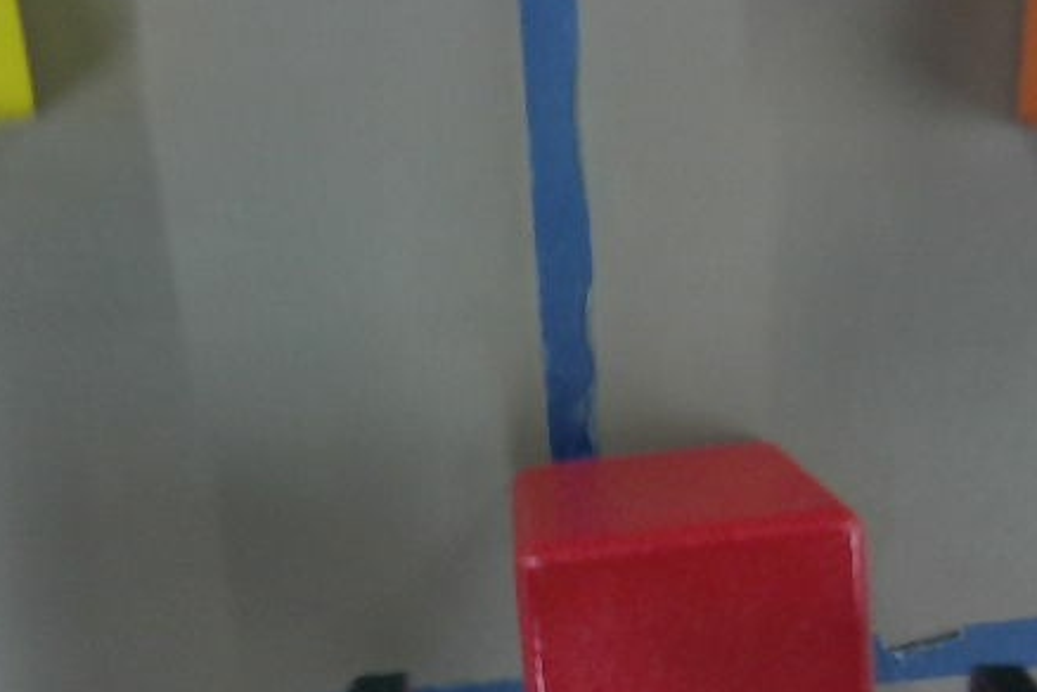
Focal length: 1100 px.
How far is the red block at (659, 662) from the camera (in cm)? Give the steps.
Actual size ≈ 4.9 cm
Endpoints: (527, 677), (871, 640)
Size in pixels = √((871 − 527)² + (677 − 640)²) = 346 px
Depth = focal length × actual size / size in pixels = 1100 × 4.9 / 346 = 15.6 cm
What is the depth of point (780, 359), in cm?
20.0
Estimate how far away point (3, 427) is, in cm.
19.0
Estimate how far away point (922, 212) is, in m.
0.198
